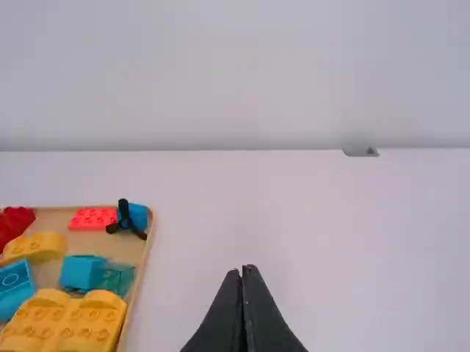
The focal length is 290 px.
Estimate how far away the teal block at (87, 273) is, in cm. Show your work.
Actual size ≈ 7.2 cm
Edge pixels: (61, 271), (133, 279)
Size in the image = √((133 - 61)² + (279 - 271)²) = 72 px
Depth = focal length · actual size / size in the image = 290 · 7.2 / 72 = 29.0 cm
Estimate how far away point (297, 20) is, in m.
0.477
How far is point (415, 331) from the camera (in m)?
0.269
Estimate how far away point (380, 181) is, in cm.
47.8
